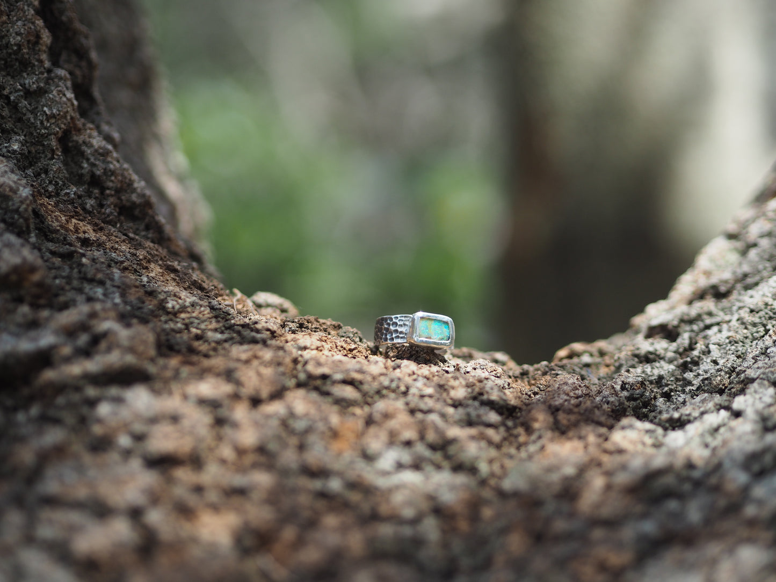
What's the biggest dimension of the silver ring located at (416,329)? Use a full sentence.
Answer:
At full length, the silver ring located at (416,329) measures close to 2.1 cm.
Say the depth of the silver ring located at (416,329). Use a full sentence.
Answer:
The silver ring located at (416,329) sits 21.5 cm from the camera.
